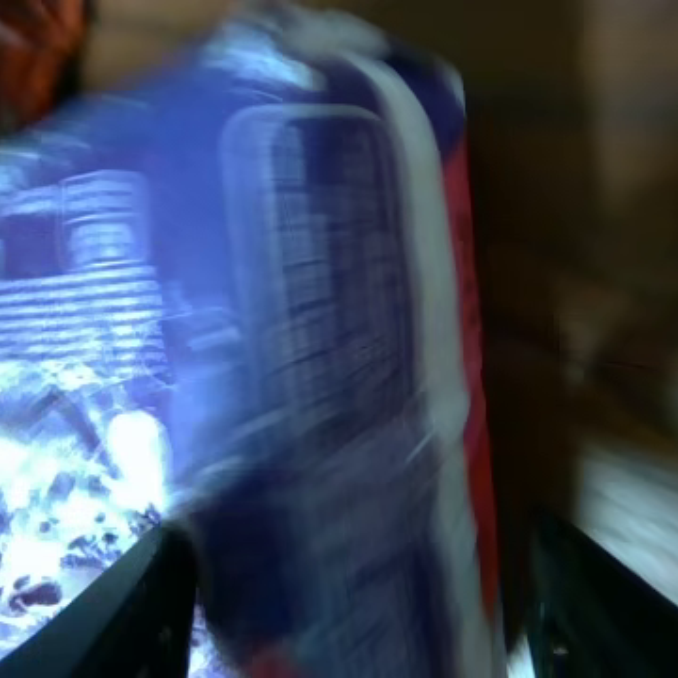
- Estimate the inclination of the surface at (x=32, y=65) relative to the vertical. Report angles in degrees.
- approximately 32 deg
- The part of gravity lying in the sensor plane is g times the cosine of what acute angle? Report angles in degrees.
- approximately 54 deg
